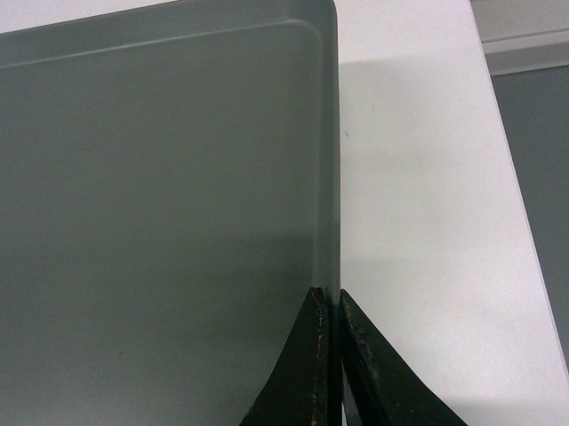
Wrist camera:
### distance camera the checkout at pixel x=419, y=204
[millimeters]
roughly 217 mm

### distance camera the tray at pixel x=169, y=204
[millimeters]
roughly 142 mm

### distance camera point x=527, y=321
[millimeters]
roughly 181 mm

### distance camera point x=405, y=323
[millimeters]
roughly 194 mm

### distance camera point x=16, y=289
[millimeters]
roughly 136 mm

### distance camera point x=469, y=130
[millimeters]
roughly 228 mm

